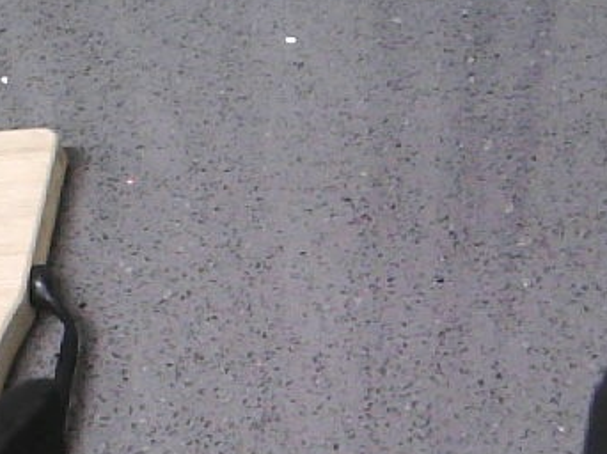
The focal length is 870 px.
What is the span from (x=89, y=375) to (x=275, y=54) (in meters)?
0.209

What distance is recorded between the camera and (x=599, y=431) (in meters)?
0.111

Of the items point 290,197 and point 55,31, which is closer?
point 290,197

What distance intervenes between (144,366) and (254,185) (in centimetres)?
10.3

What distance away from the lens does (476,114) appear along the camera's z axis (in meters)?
0.425

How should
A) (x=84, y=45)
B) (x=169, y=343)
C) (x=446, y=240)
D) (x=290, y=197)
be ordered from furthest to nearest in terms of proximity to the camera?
(x=84, y=45), (x=290, y=197), (x=446, y=240), (x=169, y=343)

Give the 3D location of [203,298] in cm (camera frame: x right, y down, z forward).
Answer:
(-4.2, 3.0, 36.4)

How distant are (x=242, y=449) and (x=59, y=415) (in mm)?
215

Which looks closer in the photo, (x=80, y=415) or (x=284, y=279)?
(x=80, y=415)

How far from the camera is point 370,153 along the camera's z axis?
1.354ft

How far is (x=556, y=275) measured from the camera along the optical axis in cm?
35.6

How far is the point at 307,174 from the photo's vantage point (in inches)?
16.03

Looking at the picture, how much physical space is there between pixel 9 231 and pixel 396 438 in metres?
0.184

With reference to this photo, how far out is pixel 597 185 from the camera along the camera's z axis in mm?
387

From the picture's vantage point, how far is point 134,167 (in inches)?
16.51

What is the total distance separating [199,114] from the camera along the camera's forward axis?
44.1cm

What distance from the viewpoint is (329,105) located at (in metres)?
0.439

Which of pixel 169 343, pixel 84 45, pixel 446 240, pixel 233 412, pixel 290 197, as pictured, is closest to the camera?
pixel 233 412

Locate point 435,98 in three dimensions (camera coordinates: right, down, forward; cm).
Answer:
(6.7, -6.5, 43.5)

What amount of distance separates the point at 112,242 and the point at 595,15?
286 millimetres

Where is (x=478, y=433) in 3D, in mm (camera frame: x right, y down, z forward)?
(63, 74, 313)

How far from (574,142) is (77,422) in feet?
0.825

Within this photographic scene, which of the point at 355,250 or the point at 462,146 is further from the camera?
the point at 462,146
